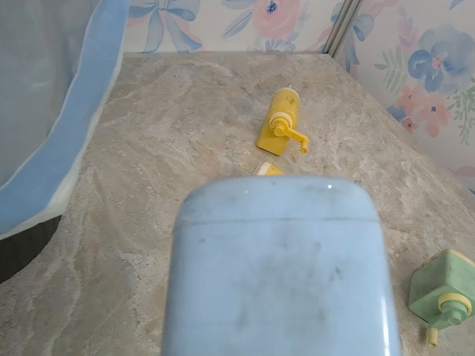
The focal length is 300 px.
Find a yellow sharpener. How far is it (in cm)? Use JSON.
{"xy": [278, 128], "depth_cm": 43.8}
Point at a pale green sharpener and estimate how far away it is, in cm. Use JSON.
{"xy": [445, 291], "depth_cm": 36.2}
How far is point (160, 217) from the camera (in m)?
0.36
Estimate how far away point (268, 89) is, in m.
0.62
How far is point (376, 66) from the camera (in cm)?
82.6
